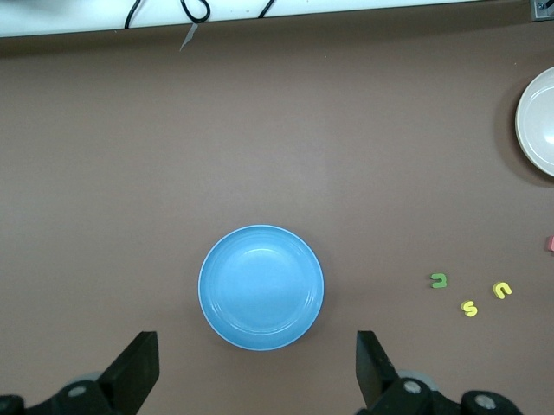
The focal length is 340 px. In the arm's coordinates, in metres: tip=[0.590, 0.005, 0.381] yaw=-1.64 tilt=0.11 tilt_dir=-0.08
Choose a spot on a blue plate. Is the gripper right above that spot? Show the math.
Blue plate: pixel (260, 286)
Going straight down, the gripper lands at: (274, 253)
Offset right in the picture ~ -0.024 m
Offset up in the picture ~ -0.054 m
Picture right, in the arm's axes = (cos(yaw), sin(yaw)) = (cos(-1.64), sin(-1.64)) = (-0.069, -0.998)
Picture up, in the arm's axes = (-sin(yaw), cos(yaw)) = (0.998, -0.069)
Move = offset right * picture right + offset up * picture up = -0.024 * (-0.069, -0.998) + (-0.054) * (0.998, -0.069) = (-0.052, 0.028) m
Goal = tip + move = (0.590, 0.005) + (-0.052, 0.028) = (0.538, 0.033) m
Distance to move = sqrt((-0.052)**2 + 0.028**2) = 0.059 m
Lined up (within 0.02 m)? 0.059 >= 0.02, so no
